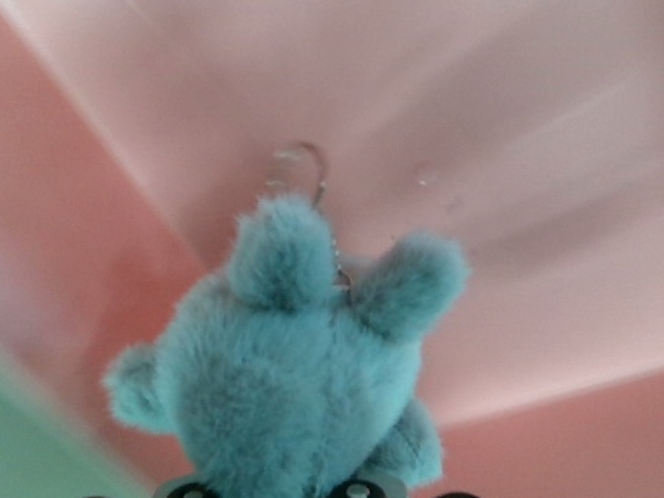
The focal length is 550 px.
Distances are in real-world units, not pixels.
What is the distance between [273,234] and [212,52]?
3.96 inches

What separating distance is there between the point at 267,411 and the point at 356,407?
0.070 feet

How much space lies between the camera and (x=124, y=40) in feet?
0.642

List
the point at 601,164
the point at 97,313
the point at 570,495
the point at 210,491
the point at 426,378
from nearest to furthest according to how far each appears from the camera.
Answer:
the point at 210,491
the point at 97,313
the point at 601,164
the point at 570,495
the point at 426,378

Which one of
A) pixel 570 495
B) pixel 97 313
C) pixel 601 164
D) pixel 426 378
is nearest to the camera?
pixel 97 313

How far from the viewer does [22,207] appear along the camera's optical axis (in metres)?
0.176

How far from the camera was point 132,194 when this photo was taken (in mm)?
225

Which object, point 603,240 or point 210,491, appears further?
point 603,240

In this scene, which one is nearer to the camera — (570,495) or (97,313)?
(97,313)

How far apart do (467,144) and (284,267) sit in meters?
0.113

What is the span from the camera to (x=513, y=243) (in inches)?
9.22

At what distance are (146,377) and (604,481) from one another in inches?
8.33

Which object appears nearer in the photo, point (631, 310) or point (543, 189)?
point (543, 189)

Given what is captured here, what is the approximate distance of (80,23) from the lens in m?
0.193

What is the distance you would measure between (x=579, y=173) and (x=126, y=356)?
175mm

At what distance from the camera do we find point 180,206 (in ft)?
0.768

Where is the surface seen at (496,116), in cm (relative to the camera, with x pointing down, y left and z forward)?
(-4.9, -6.0, 20.3)

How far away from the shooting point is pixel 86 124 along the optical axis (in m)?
0.213

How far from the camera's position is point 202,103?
20.7 centimetres

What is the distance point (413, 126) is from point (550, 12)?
0.059 meters

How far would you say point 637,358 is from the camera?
0.268 m

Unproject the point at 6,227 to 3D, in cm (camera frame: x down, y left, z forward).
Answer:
(-0.7, 10.0, 16.8)

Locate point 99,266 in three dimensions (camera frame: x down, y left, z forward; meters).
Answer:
(0.006, 0.084, 0.198)
